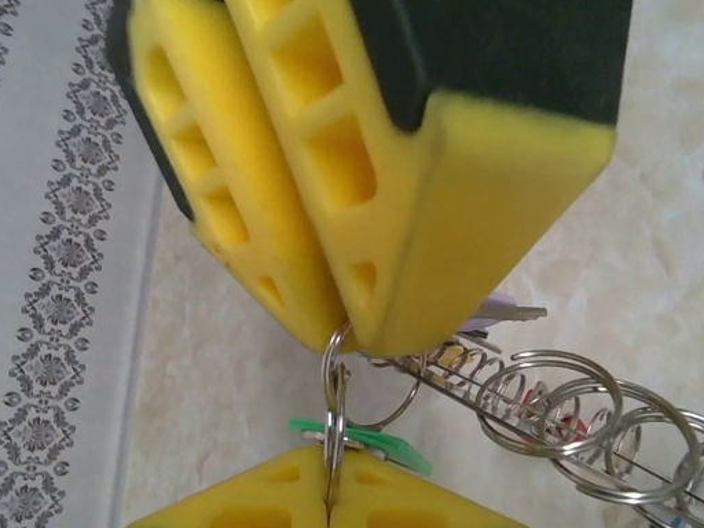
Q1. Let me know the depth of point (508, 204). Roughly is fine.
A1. It's 6 centimetres away.

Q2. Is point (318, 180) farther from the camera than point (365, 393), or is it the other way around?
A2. Probably point (365, 393).

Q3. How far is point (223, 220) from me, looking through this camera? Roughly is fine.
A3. It's about 9 centimetres away.

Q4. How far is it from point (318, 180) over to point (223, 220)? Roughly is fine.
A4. My estimate is 3 centimetres.

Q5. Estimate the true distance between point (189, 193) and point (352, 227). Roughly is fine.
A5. Roughly 4 centimetres in a straight line.

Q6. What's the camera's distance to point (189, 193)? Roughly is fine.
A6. I'd say 9 centimetres.

